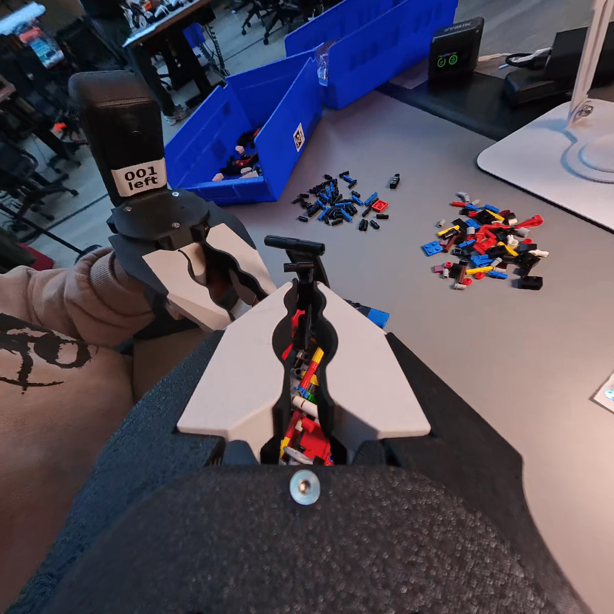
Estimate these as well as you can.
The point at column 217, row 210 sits 229mm from the camera.
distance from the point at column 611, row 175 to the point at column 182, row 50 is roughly 3523mm
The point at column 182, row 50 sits 2456mm from the camera.
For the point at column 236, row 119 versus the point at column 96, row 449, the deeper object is the point at column 236, row 119.
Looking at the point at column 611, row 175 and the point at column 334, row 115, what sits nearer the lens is the point at column 611, row 175.
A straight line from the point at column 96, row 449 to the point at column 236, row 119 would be 646mm long.
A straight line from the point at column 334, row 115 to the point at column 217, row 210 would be 451mm long.
